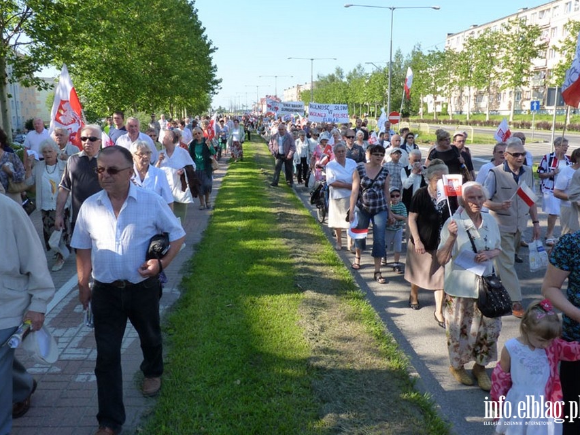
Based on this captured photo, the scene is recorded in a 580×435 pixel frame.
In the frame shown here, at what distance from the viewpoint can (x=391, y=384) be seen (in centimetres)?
436

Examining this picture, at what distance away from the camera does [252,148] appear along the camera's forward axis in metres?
33.0

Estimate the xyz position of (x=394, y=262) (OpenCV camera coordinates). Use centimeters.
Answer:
(155, 67, 811)

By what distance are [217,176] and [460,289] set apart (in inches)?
619

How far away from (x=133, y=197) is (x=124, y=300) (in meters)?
0.69

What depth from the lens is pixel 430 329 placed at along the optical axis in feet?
18.8

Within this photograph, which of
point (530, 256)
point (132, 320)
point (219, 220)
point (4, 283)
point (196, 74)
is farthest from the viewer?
point (196, 74)

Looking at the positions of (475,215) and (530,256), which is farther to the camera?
(530,256)

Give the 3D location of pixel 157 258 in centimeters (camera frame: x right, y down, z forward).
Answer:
(-87, 27, 356)

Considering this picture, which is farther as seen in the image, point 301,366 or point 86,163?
point 86,163

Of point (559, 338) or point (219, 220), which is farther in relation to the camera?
point (219, 220)

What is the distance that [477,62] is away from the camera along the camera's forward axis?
64.5 m

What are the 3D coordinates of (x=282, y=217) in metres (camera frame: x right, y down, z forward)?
(-0.15, -0.01, 11.30)

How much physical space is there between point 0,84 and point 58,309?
38.0ft

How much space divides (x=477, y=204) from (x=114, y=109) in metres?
21.8

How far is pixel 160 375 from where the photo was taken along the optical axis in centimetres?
423

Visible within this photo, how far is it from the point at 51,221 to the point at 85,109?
58.5ft

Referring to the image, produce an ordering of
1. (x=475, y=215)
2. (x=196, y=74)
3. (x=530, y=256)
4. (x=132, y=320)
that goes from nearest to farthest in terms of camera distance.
(x=132, y=320) → (x=475, y=215) → (x=530, y=256) → (x=196, y=74)

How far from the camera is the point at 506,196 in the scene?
6360 millimetres

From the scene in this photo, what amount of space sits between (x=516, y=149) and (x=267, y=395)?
4.02 metres

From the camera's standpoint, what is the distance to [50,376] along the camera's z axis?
4461 mm

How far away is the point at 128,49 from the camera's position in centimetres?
2558

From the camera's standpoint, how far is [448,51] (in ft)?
233
